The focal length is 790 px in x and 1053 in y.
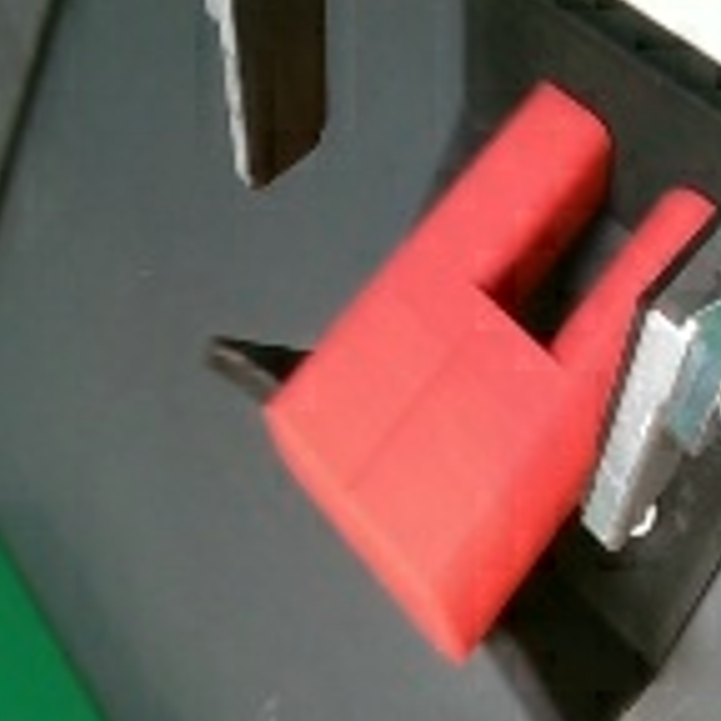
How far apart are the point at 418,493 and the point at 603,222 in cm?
9.2

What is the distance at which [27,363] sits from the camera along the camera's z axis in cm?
37.6

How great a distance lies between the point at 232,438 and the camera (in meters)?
0.304

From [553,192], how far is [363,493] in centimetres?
7.7

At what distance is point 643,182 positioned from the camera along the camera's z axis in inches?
8.09

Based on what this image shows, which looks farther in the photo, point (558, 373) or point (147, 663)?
point (147, 663)

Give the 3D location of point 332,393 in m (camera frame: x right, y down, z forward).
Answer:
(-0.006, 0.006, 0.182)

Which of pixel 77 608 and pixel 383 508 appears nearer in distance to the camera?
pixel 383 508

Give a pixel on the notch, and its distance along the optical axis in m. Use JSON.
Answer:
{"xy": [453, 393], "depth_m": 0.178}

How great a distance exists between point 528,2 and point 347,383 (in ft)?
0.297

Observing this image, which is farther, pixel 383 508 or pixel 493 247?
pixel 493 247

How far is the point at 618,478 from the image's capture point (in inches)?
5.05

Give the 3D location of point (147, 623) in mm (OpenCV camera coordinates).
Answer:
(-89, 83, 325)

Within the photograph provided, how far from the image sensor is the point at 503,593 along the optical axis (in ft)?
0.545

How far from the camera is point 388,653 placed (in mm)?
261

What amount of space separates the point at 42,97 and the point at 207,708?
0.225m

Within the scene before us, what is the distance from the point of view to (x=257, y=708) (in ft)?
0.957

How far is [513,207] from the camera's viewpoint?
0.197 metres
